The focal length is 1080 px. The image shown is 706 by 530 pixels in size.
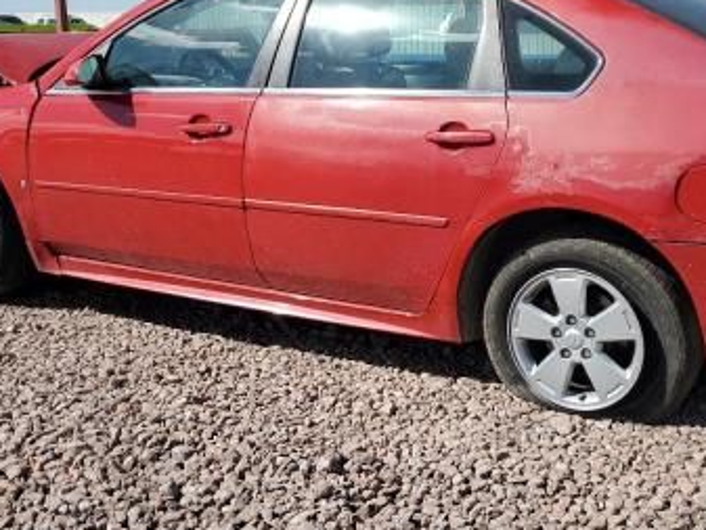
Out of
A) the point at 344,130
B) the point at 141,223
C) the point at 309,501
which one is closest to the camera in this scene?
the point at 309,501

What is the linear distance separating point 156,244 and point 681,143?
2.19 metres

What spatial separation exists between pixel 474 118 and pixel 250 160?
921 millimetres

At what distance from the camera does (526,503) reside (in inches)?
117

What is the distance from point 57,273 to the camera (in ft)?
16.0

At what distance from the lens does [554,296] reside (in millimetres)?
3438

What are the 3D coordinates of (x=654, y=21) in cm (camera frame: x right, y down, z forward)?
(94, -76, 330)

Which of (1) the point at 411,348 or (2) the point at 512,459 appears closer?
(2) the point at 512,459

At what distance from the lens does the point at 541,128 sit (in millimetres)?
3318

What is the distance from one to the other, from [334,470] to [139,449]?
2.10 ft

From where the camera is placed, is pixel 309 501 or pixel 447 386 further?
pixel 447 386

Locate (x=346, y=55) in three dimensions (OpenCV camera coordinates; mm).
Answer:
(-21, -745, 3854)

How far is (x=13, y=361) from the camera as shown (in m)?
4.36

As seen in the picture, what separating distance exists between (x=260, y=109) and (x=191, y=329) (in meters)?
1.17

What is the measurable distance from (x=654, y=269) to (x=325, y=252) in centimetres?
120

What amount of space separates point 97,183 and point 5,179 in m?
0.60

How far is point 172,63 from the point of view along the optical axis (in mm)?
4353

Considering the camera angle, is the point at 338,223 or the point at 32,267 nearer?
the point at 338,223

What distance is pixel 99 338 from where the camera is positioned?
15.1 ft

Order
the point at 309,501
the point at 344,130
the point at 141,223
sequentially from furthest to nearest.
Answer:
the point at 141,223 → the point at 344,130 → the point at 309,501

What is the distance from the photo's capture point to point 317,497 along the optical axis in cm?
308

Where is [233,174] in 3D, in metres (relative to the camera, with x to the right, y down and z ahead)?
(-0.43, -0.33, 4.02)

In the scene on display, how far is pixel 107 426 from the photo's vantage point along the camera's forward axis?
365cm
